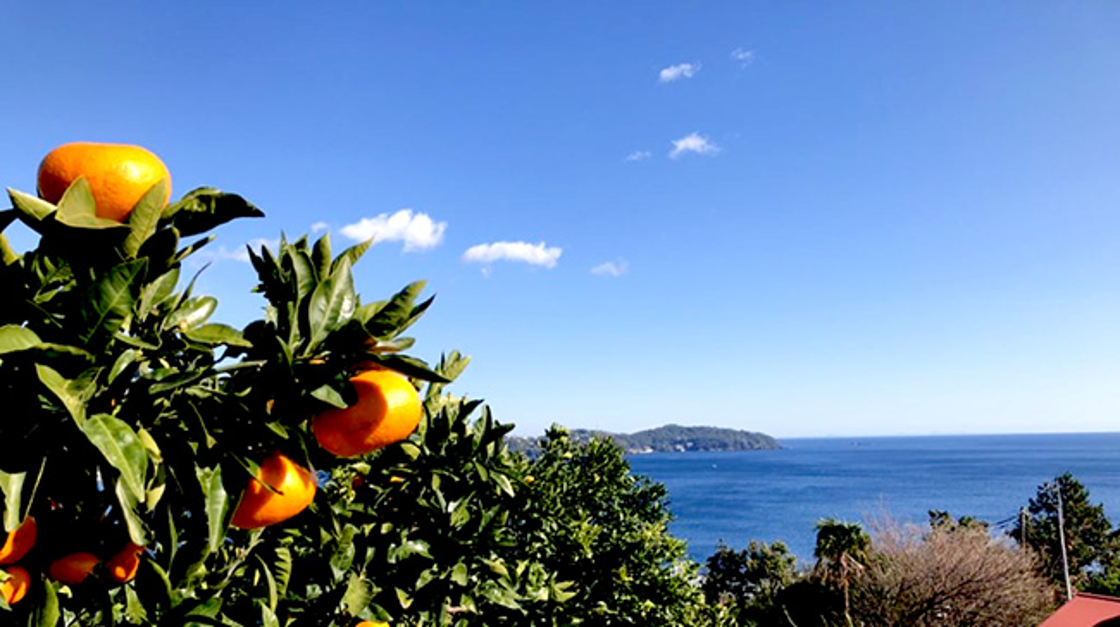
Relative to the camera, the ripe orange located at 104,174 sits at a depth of 412 mm.
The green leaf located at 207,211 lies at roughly 422 mm from the camera.
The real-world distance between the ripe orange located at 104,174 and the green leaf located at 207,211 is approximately 55 mm.
